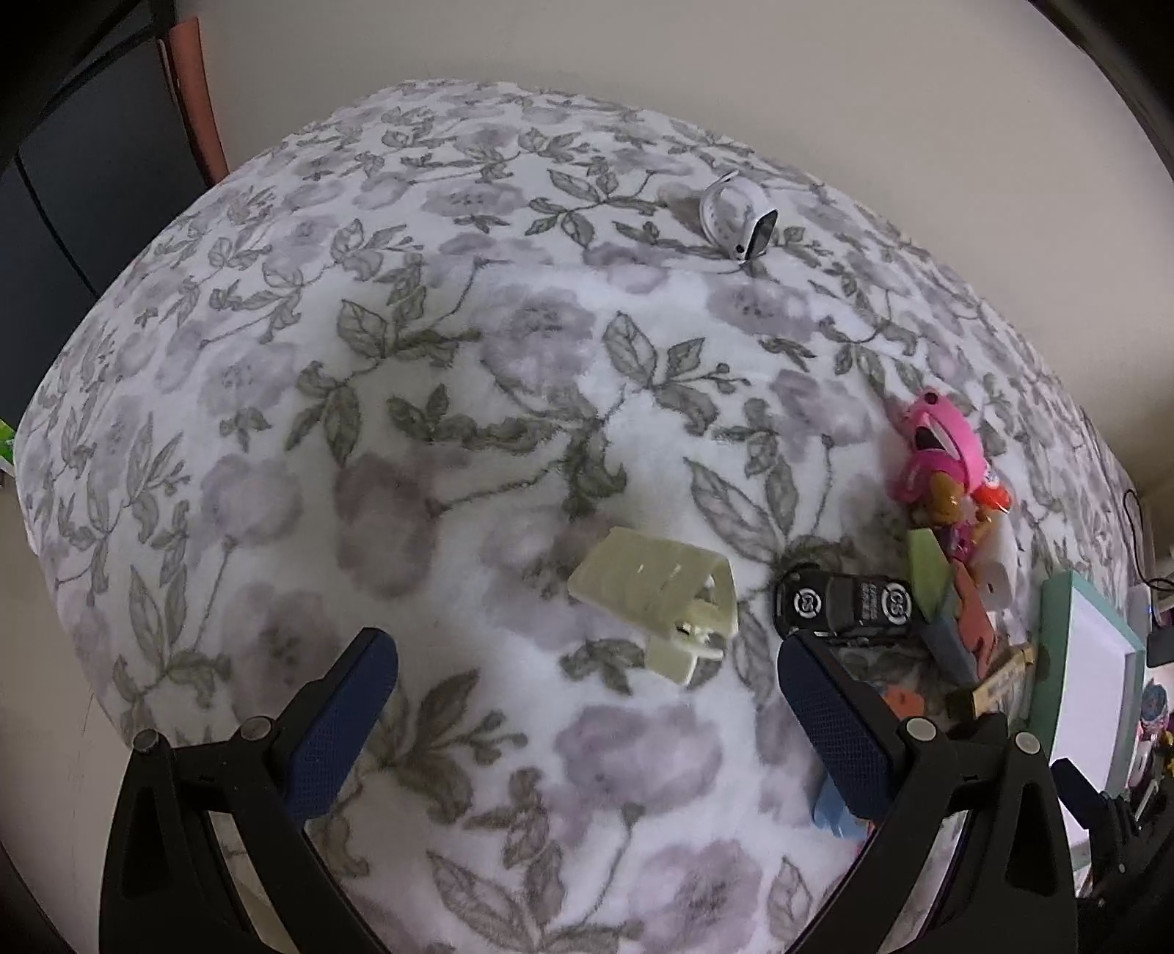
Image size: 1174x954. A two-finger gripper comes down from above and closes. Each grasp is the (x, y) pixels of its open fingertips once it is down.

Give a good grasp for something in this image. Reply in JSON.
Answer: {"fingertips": [[606, 658], [695, 542]]}

